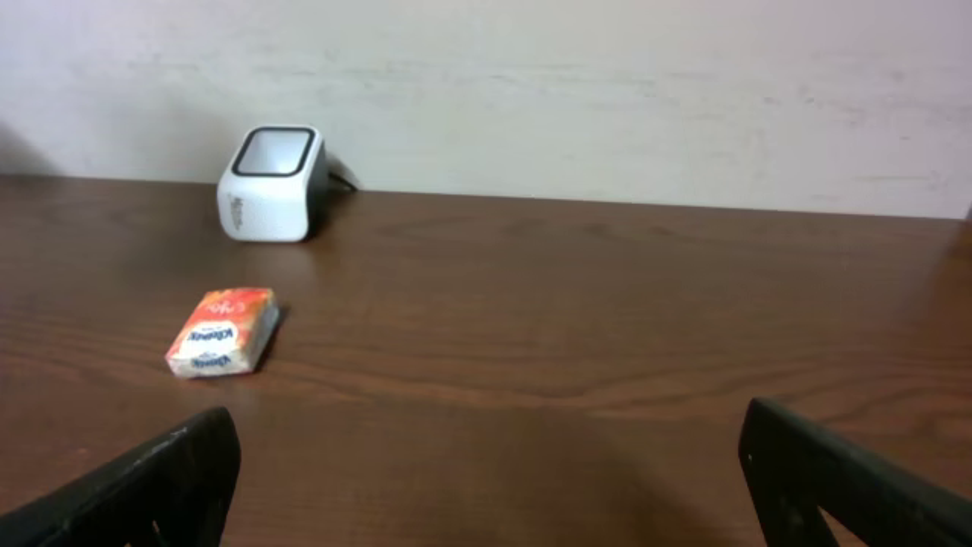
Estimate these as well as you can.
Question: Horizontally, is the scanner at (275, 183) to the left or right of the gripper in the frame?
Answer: Left.

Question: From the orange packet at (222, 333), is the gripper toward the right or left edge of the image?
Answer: Right.

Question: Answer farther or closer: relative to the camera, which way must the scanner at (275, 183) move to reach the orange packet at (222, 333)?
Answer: Closer.

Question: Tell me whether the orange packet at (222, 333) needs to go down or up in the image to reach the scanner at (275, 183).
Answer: Up.

